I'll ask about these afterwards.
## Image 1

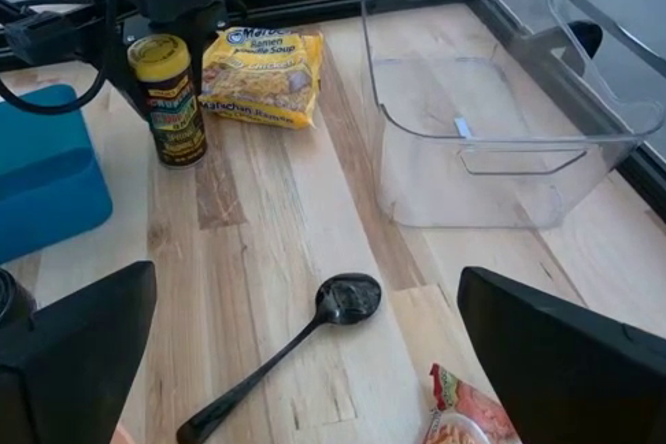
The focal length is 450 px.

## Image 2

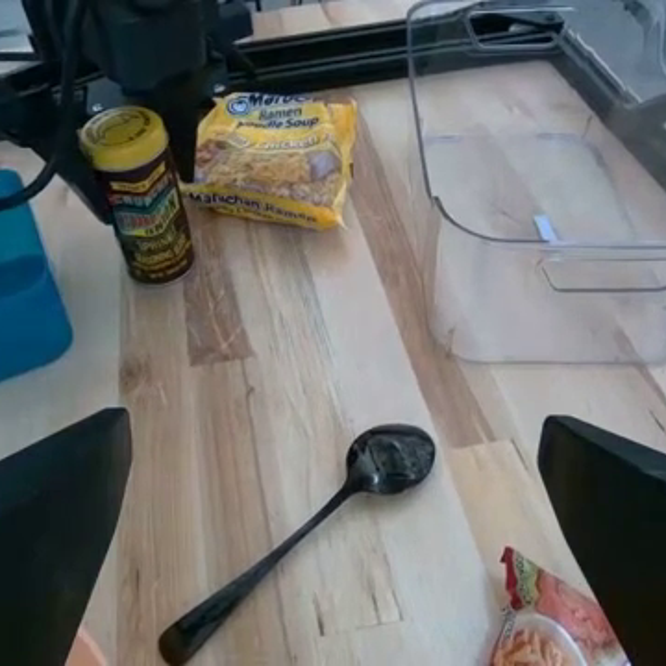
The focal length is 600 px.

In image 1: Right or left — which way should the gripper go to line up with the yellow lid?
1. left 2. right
1.

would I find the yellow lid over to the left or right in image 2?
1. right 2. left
2.

